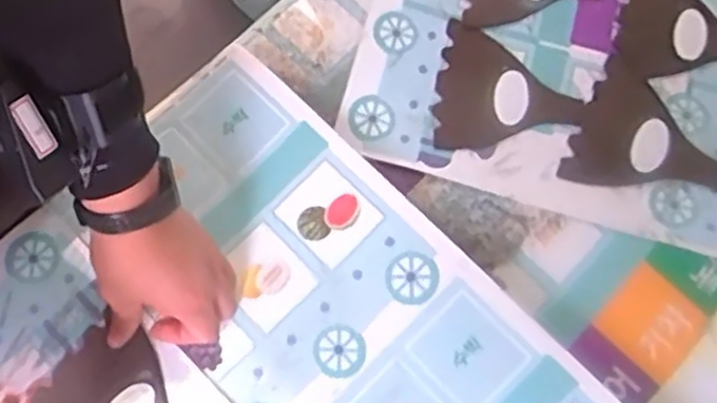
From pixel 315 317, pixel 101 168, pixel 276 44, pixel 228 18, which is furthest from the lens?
pixel 228 18

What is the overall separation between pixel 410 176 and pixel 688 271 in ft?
0.755

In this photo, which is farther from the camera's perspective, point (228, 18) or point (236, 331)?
point (228, 18)

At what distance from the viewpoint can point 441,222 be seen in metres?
0.642

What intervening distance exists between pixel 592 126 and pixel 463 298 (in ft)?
0.664

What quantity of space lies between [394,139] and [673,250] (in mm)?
240

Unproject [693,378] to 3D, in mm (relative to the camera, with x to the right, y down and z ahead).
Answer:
(249, 132, 614)

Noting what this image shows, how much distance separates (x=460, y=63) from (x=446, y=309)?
22.4cm

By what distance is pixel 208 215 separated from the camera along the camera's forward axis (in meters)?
0.620

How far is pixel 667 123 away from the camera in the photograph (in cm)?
69.7

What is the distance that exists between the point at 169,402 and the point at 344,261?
17.0 centimetres

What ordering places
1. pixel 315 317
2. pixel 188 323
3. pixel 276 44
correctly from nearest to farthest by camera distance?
pixel 188 323
pixel 315 317
pixel 276 44

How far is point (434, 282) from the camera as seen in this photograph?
603 mm

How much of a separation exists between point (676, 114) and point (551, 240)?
171 mm

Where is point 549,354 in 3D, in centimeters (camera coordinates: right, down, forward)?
(13.9, 11.2, 58.8)

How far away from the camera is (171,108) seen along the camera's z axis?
642mm

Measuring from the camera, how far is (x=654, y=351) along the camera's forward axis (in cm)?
61.8

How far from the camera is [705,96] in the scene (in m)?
0.706

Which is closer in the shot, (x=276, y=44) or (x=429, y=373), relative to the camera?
(x=429, y=373)

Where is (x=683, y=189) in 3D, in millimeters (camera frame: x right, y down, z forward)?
(264, -10, 666)

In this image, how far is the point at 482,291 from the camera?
23.63 inches

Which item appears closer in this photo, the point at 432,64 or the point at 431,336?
the point at 431,336

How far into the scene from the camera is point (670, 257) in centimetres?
65.2
